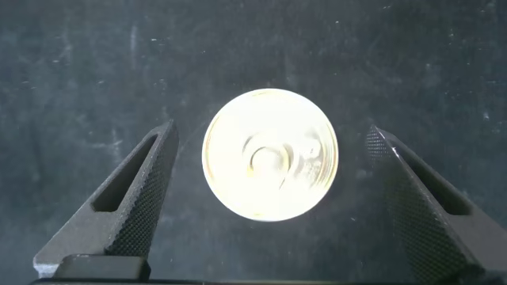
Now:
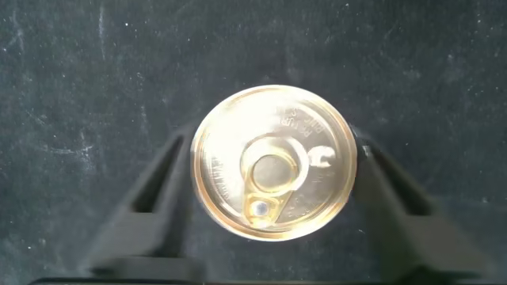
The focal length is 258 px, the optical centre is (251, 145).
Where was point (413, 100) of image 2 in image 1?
[396, 102]
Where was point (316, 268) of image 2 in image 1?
[313, 253]
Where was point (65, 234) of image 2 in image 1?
hidden
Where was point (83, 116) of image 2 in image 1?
[115, 116]
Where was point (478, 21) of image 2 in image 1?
[451, 35]
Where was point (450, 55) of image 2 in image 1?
[428, 64]
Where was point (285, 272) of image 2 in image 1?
[286, 256]
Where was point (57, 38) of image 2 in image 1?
[97, 51]
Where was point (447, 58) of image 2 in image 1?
[426, 67]
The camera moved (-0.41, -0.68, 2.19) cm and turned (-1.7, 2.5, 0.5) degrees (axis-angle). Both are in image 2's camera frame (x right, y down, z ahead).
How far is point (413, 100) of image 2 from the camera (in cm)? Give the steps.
Match in image 1: (396, 102)
Lens distortion: small
Without the rotation = (396, 102) rotated by (1.7, -2.5, -0.5) degrees = (382, 94)
Shift in x = 382 - 413 = -31 px
Pixels from centre = 382 - 251 = 131 px
Depth = (focal length × move right - pixels from centre × move ahead) / shift = (258 × (-0.41) - 131 × 2.19) / (-31) = (-105.78 - 286.89) / (-31) = -392.67 / (-31) = 12.7 cm
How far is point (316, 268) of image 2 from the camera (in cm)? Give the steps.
Match in image 1: (313, 253)
Lens distortion: small
Without the rotation = (313, 253) rotated by (1.7, -2.5, -0.5) degrees = (301, 243)
Shift in y = 243 - 268 = -25 px
Pixels from centre = 243 - 145 = 98 px
Depth = (focal length × move down - pixels from centre × move ahead) / shift = (258 × (-0.68) - 98 × 2.19) / (-25) = (-175.44 - 214.62) / (-25) = -390.06 / (-25) = 15.6 cm
